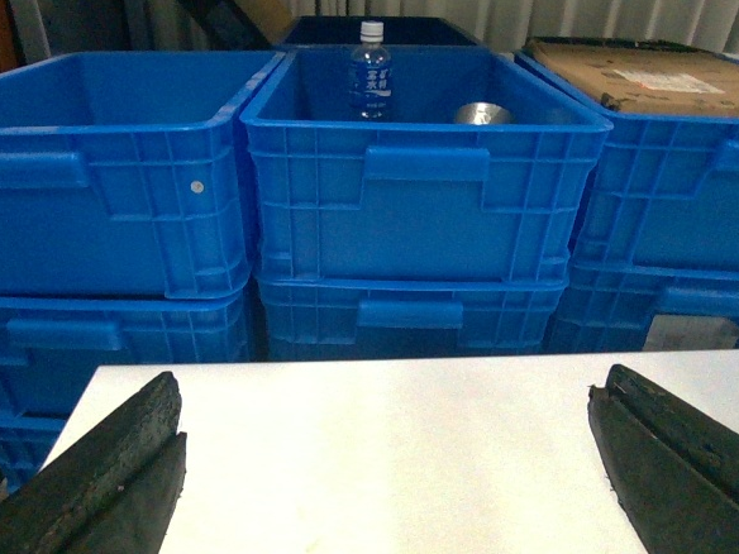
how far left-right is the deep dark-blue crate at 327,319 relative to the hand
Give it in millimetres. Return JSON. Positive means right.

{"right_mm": -29}

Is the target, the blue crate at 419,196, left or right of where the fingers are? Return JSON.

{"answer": "right"}

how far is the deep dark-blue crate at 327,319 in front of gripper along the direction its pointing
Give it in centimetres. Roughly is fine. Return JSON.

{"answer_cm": 35}

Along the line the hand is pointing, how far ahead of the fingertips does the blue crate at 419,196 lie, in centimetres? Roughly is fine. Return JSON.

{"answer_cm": 34}

